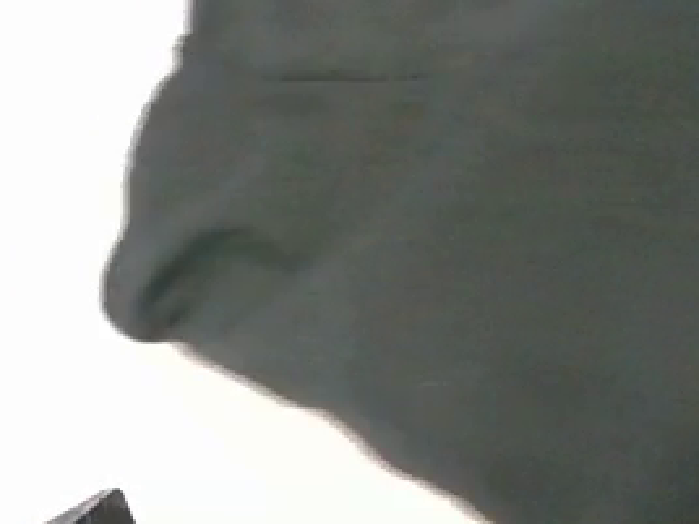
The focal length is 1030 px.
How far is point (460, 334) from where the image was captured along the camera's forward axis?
22.3 cm

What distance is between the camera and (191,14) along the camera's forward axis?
348mm

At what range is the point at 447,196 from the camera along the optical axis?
0.23 meters

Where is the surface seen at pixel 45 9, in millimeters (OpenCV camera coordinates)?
(-98, -81, 361)

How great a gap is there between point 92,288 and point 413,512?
167 millimetres

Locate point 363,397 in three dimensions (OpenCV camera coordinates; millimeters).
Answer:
(4, 33, 246)

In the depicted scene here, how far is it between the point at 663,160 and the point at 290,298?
0.12 metres

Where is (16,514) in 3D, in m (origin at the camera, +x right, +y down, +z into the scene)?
(-0.122, 0.094, 0.384)

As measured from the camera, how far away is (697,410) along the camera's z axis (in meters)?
0.18

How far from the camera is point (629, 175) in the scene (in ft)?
0.64

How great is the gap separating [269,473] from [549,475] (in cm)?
14.1

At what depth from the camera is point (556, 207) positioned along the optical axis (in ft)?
0.68

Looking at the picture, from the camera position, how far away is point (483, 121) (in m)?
0.23

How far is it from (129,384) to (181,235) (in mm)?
102

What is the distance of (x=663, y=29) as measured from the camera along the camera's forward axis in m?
0.19

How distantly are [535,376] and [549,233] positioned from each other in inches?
1.16

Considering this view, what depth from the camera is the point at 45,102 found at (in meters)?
0.36
